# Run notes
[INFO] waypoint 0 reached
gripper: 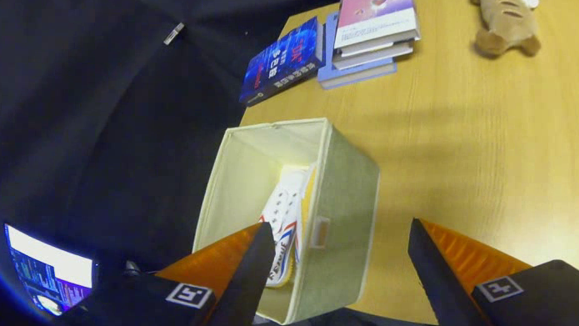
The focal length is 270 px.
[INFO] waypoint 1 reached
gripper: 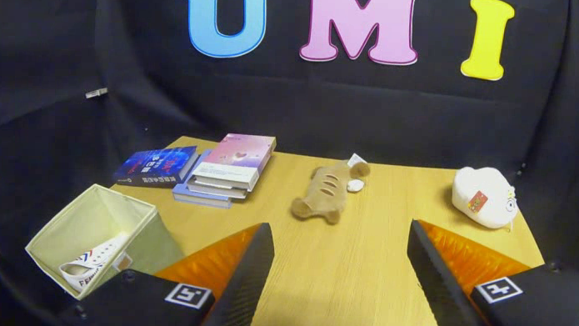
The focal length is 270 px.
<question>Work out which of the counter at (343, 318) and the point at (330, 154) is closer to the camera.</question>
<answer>counter at (343, 318)</answer>
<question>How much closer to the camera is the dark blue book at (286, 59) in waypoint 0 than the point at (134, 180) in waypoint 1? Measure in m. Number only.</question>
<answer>0.143</answer>
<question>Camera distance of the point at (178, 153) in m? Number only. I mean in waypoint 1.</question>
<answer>0.818</answer>
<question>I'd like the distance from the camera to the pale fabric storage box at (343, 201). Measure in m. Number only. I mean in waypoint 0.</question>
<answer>0.324</answer>
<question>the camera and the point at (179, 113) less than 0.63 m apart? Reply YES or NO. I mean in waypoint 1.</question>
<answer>NO</answer>
